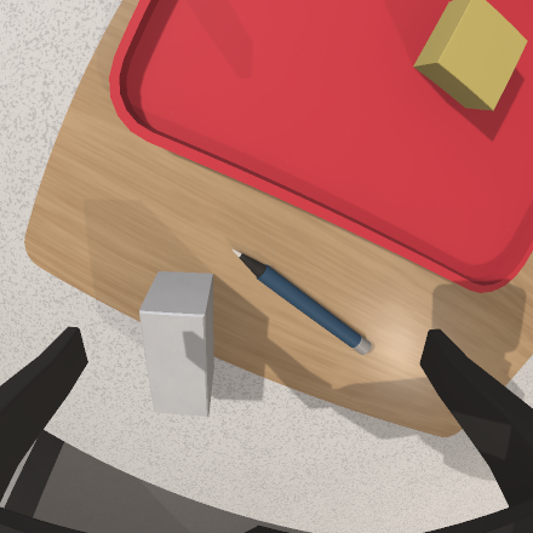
* **the pen left/right of gripper:** right
* **claw tip to the block near <471, 52> distance (cm):** 15
* **end effector lateral offset to the surface at <443, 172> (cm; use signs: + is right):** +10
